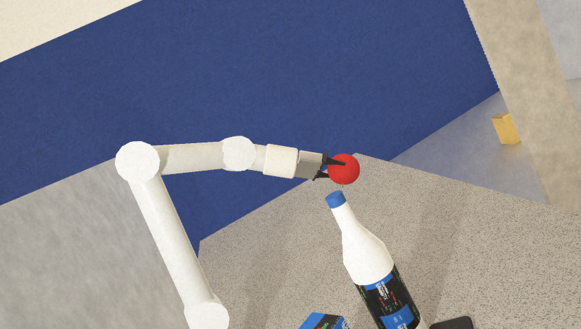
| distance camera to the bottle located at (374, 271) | 0.658 m. |
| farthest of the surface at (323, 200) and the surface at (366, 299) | The surface at (323, 200). |
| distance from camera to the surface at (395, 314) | 0.674 m. |
